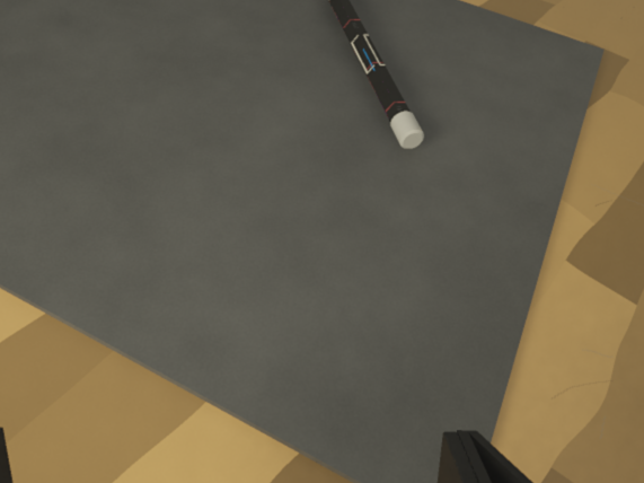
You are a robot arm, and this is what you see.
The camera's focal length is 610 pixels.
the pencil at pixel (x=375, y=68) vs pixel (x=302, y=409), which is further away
the pencil at pixel (x=375, y=68)
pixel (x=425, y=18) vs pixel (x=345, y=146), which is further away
pixel (x=425, y=18)
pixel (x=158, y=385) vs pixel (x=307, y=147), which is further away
pixel (x=307, y=147)
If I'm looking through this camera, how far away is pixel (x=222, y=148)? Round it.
25 cm
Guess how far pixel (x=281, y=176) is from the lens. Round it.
24 cm
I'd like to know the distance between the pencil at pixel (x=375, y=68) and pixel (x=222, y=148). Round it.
9 cm
